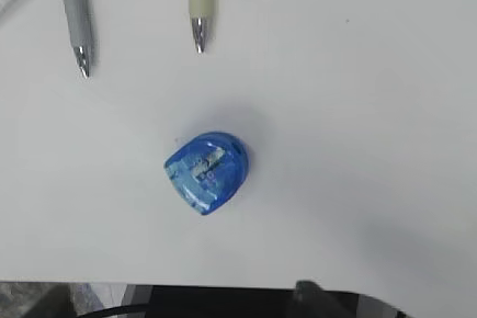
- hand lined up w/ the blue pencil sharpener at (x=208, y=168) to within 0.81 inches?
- No.
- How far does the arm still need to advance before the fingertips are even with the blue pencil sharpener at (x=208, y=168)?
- Approx. 15.0 centimeters.
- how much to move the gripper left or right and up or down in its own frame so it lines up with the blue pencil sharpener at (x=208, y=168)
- Right by 1.8 centimeters, then down by 3.1 centimeters.
